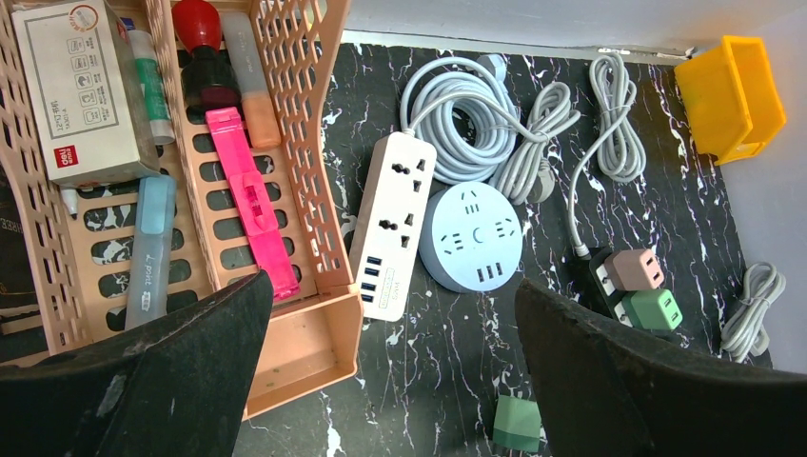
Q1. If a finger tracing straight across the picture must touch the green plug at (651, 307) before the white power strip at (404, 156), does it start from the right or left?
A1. Right

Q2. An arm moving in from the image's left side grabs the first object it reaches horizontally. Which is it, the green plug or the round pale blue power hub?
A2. The round pale blue power hub

